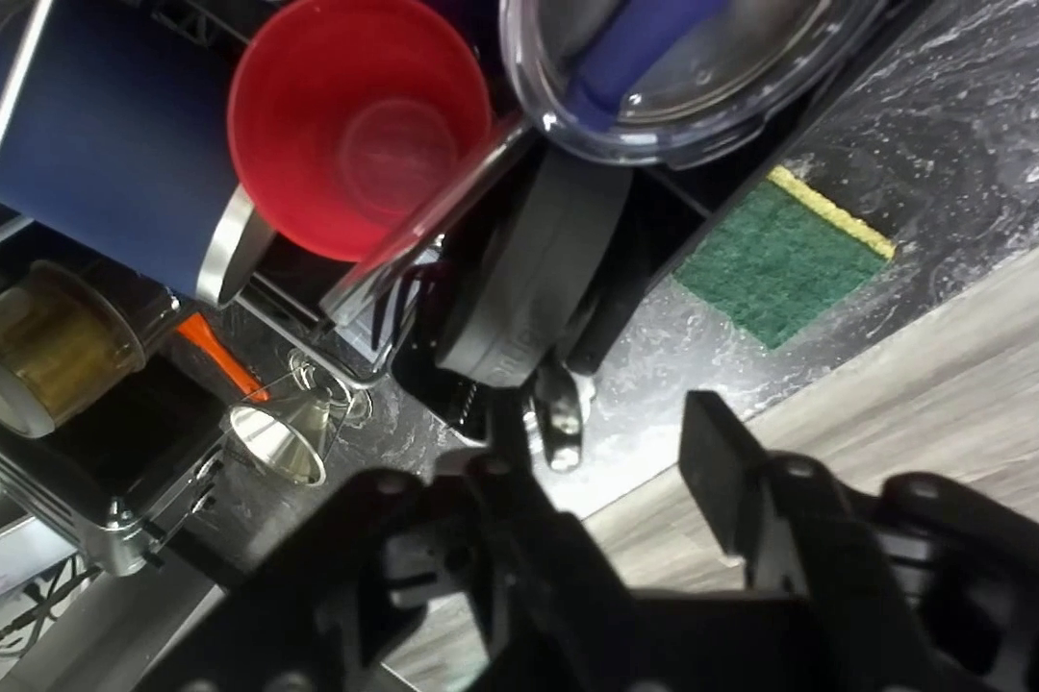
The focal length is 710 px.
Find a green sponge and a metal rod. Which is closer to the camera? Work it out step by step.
Green sponge: at (773, 267), depth ≈ 35.4 cm
Metal rod: at (16, 75), depth ≈ 23.2 cm
Comparison: 23.2 < 35.4
Closer: metal rod
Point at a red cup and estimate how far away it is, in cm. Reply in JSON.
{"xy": [359, 99], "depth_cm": 27.1}
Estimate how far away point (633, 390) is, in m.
0.480
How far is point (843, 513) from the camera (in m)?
0.107
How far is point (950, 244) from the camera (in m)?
0.317
